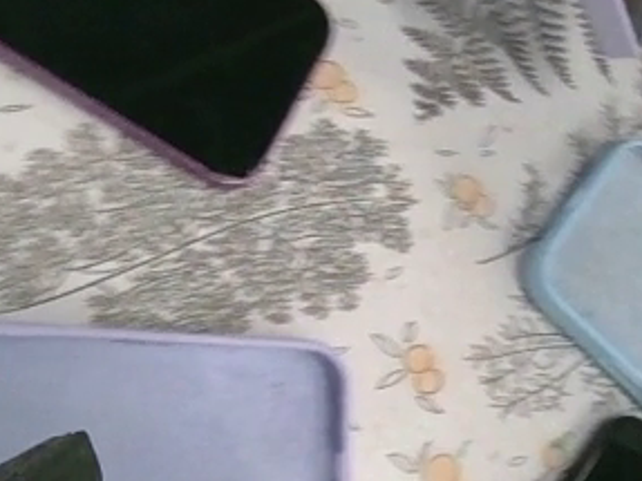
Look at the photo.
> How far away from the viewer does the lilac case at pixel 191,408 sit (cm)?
27.2 cm
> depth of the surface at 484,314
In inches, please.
12.5 in
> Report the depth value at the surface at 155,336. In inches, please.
10.5 in
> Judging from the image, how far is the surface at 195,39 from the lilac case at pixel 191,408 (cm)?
11.0 cm
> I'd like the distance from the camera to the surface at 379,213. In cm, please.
31.2 cm
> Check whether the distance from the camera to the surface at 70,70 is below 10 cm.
no
